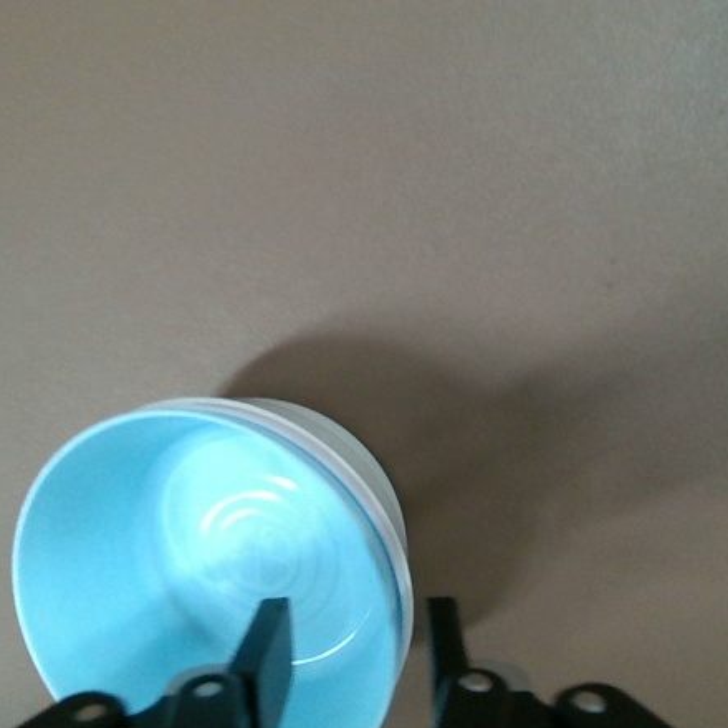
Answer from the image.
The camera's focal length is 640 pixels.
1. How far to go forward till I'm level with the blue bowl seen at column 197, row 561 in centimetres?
5.3 cm
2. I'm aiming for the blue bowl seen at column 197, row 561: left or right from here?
left
